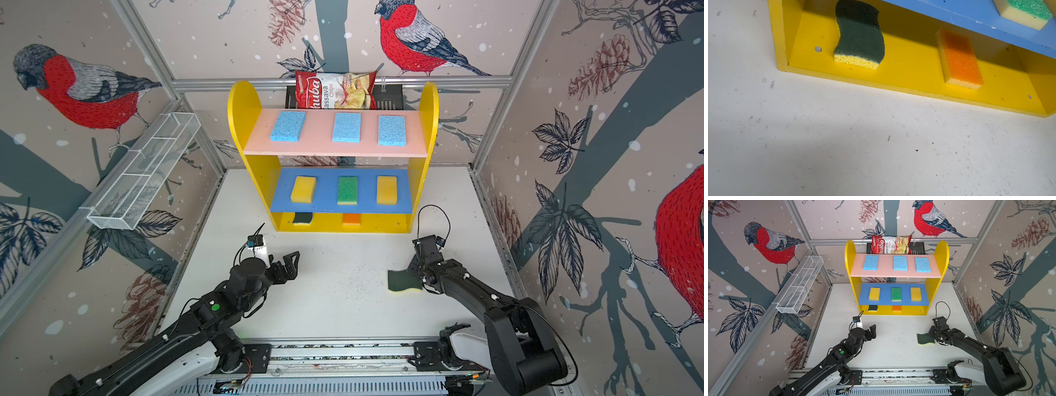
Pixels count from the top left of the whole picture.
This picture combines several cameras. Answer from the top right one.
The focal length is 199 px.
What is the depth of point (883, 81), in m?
0.296
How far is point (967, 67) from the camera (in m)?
0.357
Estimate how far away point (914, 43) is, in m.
0.362
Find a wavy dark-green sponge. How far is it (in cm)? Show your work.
Location: (859, 30)
Opposite edges: (840, 33), (882, 34)
Span in the image = √((882 − 840)² + (34 − 33)²) = 42 px
True span ≈ 6.3 cm
Depth = focal length × true span ÷ span in the image = 199 × 6.3 ÷ 42 = 29.9 cm
